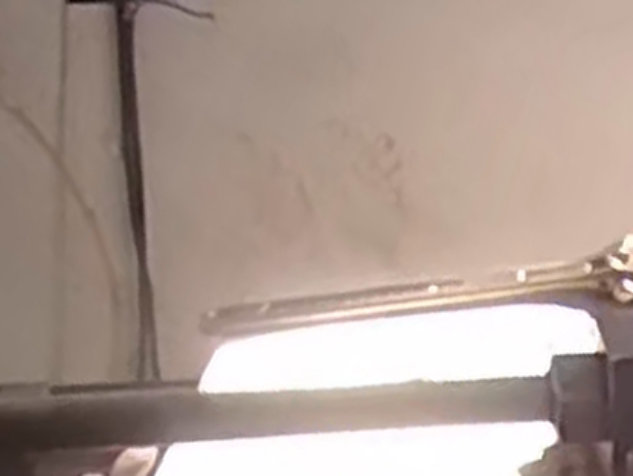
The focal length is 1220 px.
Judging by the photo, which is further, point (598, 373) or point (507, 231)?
point (507, 231)

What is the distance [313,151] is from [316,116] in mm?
55

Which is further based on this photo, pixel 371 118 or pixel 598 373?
pixel 371 118

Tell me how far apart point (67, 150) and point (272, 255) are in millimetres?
337

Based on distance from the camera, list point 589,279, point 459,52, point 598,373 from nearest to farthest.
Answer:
point 598,373, point 589,279, point 459,52

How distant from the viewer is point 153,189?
1.824m

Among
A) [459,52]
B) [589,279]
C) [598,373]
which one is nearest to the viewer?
[598,373]

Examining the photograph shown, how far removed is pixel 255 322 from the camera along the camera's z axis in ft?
2.248

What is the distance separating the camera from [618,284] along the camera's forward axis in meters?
0.674

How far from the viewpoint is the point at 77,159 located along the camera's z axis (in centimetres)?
179.5

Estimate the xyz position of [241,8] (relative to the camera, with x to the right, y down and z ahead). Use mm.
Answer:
(-106, -326, 1748)

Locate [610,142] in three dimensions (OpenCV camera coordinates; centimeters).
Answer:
(44.1, -14.3, 181.6)

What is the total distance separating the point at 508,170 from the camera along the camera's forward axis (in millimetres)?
1825

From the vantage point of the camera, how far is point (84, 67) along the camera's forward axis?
1.768 meters

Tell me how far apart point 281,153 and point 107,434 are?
4.331 ft

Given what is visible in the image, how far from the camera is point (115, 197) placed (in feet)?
6.066

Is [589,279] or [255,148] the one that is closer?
[589,279]

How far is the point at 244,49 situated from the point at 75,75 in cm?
25.5

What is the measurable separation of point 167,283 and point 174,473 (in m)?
1.355

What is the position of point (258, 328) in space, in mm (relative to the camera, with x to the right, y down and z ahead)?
(-32, 51, 682)

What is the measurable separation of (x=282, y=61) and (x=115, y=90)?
0.251 meters

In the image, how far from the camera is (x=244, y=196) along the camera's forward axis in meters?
1.836

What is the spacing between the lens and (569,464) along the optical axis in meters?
0.496
